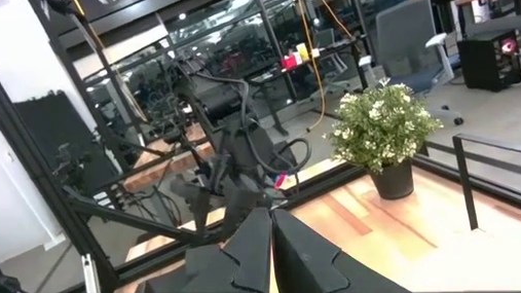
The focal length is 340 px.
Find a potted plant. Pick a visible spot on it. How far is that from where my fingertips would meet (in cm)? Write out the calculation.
Where the fingertips would meet: pixel (279, 222), depth ≈ 10.9 cm
Potted plant: pixel (383, 129), depth ≈ 57.4 cm
Ahead = object depth - fingertip depth = 57.4 - 10.9 = 46.5 cm
Right of the fingertips ≈ 22.5 cm
Down from the fingertips ≈ -8.1 cm
Total distance = sqrt(ahead^2 + right^2 + down^2) = sqrt(46.5^2 + 22.5^2 + (-8.1)^2) = 52.3 cm
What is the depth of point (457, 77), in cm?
385.9
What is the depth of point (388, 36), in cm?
318.9
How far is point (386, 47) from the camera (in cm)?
322.1
